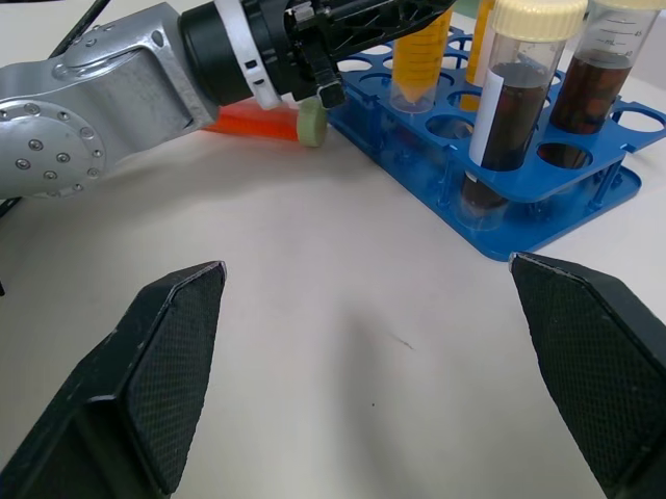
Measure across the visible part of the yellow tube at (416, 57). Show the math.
Physical size: about 2.9 cm
Opposite edges: (394, 53), (441, 62)
Size in the image = sqrt((441 - 394)^2 + (62 - 53)^2) = 48 px
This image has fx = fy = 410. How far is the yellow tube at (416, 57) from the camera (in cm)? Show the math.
Distance from the camera = focal length * physical size / size in the image = 410 * 2.9 / 48 = 24.8 cm
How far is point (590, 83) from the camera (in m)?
0.21
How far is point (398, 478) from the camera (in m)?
0.14
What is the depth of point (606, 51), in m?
0.20
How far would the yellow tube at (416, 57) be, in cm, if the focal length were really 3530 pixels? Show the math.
Distance from the camera = focal length * physical size / size in the image = 3530 * 2.9 / 48 = 213.3 cm
